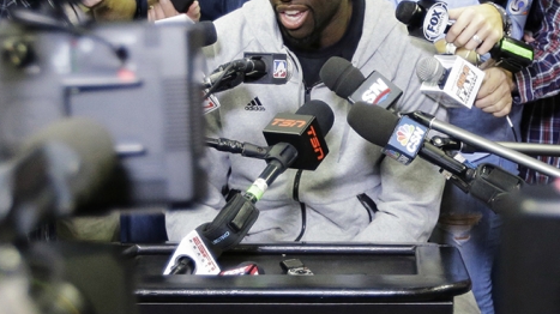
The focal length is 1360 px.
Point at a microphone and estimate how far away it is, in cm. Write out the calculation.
Pixel: (419, 144)
Edge pixels: (348, 112), (509, 192)
Apparent size = √((509 - 348)² + (192 - 112)²) = 180 px
Actual size ≈ 23.3 cm
Depth = focal length × actual size / apparent size = 1360 × 23.3 / 180 = 176.0 cm
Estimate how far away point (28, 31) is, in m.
1.276
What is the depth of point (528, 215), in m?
1.144
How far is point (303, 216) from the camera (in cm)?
217.7
